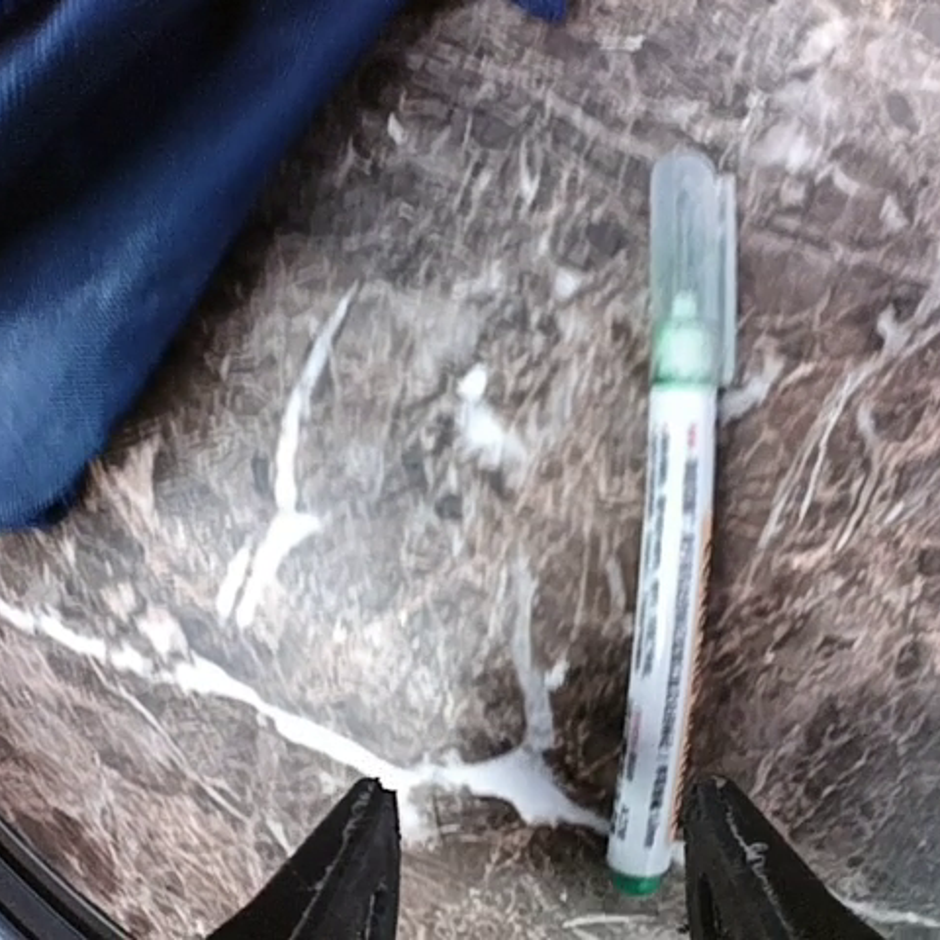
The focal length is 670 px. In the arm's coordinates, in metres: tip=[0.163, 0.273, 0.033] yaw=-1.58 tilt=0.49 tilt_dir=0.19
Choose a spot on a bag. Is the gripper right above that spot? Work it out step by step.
Bag: pixel (112, 136)
Where the gripper would land: (556, 755)
Gap right in the image ≈ -0.067 m
Gap up in the image ≈ 0.106 m
Image right, in the arm's axes = (cos(yaw), sin(yaw)) = (cos(-1.58), sin(-1.58)) = (-0.009, -1.000)
Image up, in the arm's axes = (-sin(yaw), cos(yaw)) = (1.000, -0.009)
Move = gap right × image right + gap up × image up = -0.067 × (-0.009, -1.000) + 0.106 × (1.000, -0.009) = (0.107, 0.066) m
Goal = tip + move = (0.163, 0.273) + (0.107, 0.066) = (0.270, 0.339) m
Length of the move = √(0.107² + 0.066²) = 0.126 m
Lined up (within 0.02 m)? 0.126 ≥ 0.02, so no
